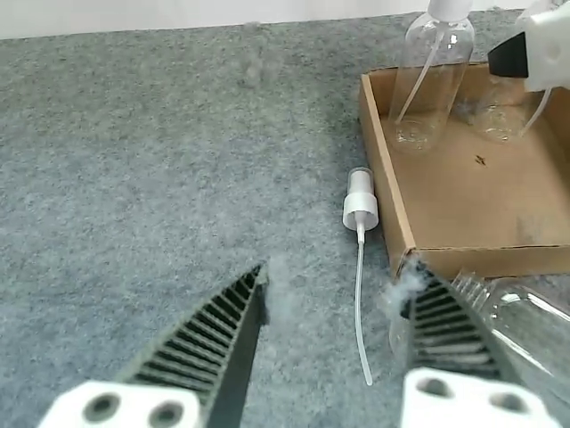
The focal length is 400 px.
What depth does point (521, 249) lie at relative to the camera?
0.710 feet

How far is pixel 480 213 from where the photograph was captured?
10.60 inches

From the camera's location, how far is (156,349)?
0.09 metres

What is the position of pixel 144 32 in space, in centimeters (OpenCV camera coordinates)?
(-14.0, -18.1, 40.7)

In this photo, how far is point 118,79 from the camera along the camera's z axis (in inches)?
14.47

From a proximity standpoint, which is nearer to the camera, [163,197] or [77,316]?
[77,316]

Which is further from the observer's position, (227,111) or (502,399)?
(227,111)

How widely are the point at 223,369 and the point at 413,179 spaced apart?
231mm

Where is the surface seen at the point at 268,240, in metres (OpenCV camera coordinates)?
(-0.010, 0.018, 0.268)

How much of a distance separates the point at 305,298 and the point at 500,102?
21.6 cm

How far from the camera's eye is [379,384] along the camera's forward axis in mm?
216

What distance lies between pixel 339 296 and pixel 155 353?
16.6 centimetres

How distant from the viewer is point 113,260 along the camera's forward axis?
0.27 meters

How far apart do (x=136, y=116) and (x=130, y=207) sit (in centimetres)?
9.4

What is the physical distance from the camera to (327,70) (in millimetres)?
361

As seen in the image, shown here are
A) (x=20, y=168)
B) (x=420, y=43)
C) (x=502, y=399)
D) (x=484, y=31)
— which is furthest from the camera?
(x=484, y=31)

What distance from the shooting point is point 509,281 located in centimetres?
24.6
